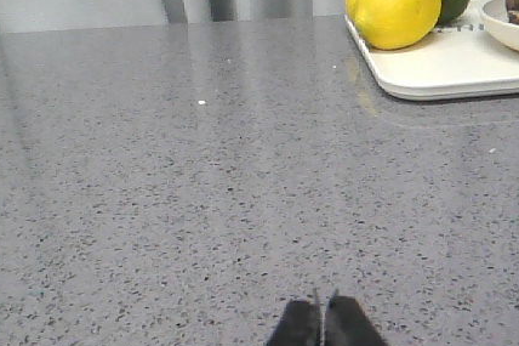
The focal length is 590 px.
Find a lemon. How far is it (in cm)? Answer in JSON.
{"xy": [398, 4], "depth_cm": 49.3}
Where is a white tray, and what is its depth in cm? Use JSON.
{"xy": [457, 62], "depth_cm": 48.5}
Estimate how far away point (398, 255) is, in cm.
24.9
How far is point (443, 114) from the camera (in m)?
0.389
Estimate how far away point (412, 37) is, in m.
0.509
